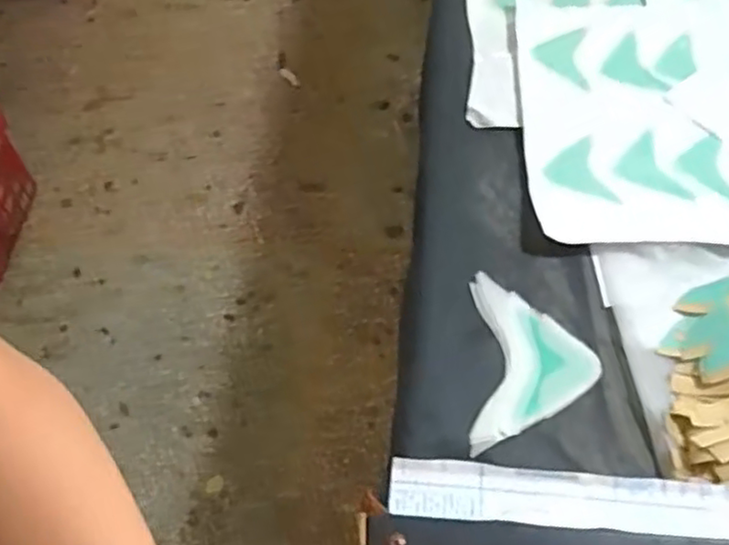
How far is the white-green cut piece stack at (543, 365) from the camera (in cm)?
68.1
